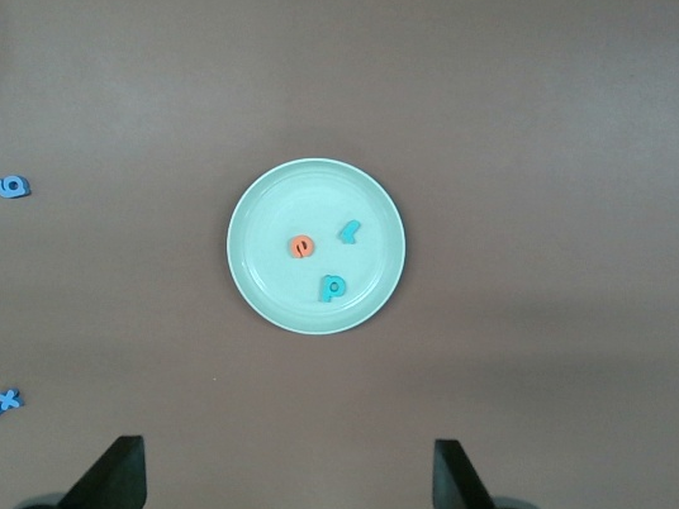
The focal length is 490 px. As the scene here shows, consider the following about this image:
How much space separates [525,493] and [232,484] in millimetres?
375

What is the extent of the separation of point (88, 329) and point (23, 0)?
37.9cm

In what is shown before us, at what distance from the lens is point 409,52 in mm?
540

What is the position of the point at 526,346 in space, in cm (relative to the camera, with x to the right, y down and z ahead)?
(22.3, 11.0, 58.7)

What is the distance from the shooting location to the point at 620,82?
54.3 cm

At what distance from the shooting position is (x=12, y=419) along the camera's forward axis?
2.000ft

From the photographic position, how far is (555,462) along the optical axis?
0.609 meters

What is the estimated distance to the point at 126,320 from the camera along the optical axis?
58.9 centimetres

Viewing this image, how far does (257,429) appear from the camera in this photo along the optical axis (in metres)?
0.607

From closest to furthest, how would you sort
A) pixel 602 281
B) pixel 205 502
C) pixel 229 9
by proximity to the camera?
pixel 229 9 < pixel 602 281 < pixel 205 502

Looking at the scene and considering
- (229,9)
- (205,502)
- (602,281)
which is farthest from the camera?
(205,502)

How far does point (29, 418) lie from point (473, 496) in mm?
675

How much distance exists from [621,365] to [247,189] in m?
0.491

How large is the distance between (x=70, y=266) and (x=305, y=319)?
0.292 meters

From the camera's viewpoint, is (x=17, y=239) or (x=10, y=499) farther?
(x=10, y=499)

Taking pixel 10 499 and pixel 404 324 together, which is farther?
pixel 10 499

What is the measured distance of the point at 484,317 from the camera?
1.912ft

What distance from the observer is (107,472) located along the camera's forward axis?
121mm

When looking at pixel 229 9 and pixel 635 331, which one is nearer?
pixel 229 9

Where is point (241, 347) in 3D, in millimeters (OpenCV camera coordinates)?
(-120, 114, 592)

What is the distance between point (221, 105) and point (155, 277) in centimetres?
21.6

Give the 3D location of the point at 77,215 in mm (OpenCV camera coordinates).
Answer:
(-309, -46, 570)

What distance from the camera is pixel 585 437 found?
603 millimetres
